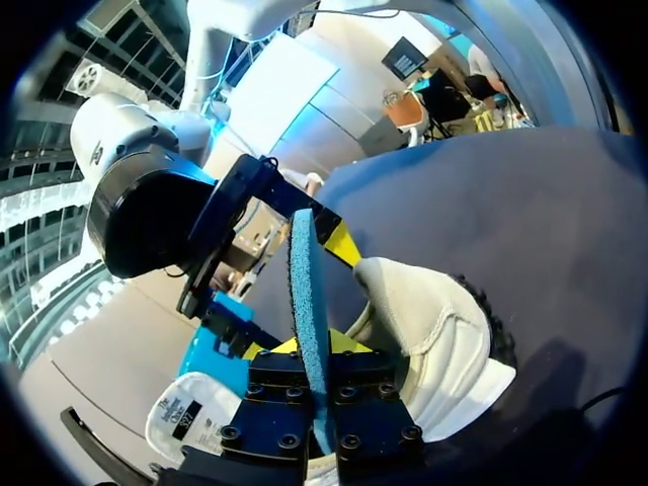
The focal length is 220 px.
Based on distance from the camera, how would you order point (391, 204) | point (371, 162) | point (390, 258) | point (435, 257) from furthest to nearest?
point (371, 162)
point (391, 204)
point (390, 258)
point (435, 257)

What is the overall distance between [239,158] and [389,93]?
1.88m

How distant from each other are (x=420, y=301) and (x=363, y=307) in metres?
0.19

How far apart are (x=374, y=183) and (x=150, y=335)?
232.8 centimetres

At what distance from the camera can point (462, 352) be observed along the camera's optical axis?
0.258ft

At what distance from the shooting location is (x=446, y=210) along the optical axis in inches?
9.12

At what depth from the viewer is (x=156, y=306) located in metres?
1.77

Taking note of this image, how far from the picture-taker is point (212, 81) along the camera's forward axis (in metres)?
0.35

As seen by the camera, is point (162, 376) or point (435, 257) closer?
point (435, 257)

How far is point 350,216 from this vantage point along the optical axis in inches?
18.88

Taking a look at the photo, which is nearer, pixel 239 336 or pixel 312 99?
pixel 239 336

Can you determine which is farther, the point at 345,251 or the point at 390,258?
the point at 390,258

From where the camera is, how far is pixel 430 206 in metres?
0.26

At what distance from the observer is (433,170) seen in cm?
29.5

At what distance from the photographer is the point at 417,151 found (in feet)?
1.24

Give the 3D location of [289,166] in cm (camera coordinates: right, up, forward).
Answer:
(-32.5, 79.4, 196.9)

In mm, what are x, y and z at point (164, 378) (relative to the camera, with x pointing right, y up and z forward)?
(-1421, -1173, 1261)

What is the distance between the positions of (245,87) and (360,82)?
1123 mm

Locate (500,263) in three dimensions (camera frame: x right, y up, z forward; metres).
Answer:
(0.152, -0.013, 0.136)

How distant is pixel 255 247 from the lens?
6.335 feet

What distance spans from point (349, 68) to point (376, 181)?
2046mm

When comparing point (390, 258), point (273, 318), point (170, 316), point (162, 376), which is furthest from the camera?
point (170, 316)

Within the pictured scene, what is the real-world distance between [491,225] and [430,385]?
0.553ft
